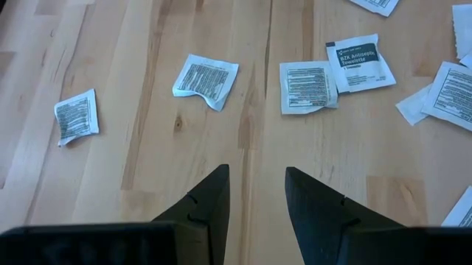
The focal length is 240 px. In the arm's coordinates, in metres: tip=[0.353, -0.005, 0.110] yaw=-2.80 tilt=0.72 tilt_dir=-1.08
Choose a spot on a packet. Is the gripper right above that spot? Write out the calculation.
Packet: pixel (361, 70)
Where the gripper would land: (266, 199)
Offset right in the picture ~ 0.094 m
Offset up in the picture ~ 0.112 m
Picture right, in the arm's axes = (cos(yaw), sin(yaw)) = (cos(-2.80), sin(-2.80)) = (-0.942, -0.335)
Picture up, in the arm's axes = (-sin(yaw), cos(yaw)) = (0.335, -0.942)
Move = offset right * picture right + offset up * picture up = 0.094 * (-0.942, -0.335) + 0.112 * (0.335, -0.942) = (-0.051, -0.137) m
New position = tip + move = (0.353, -0.005) + (-0.051, -0.137) = (0.302, -0.142) m
Distance to move = sqrt((-0.051)**2 + (-0.137)**2) = 0.146 m
Lined up (within 0.02 m)? 0.146 >= 0.02, so no
